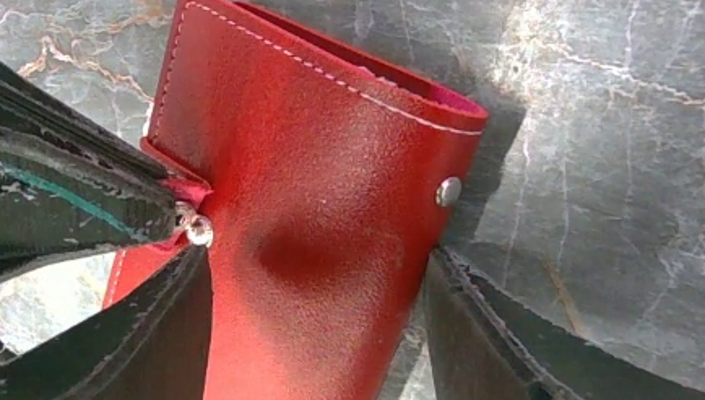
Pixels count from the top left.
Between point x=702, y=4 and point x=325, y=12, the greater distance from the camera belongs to point x=325, y=12.
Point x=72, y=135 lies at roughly 5.3 inches from the camera.
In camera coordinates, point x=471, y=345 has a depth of 4.1 inches.
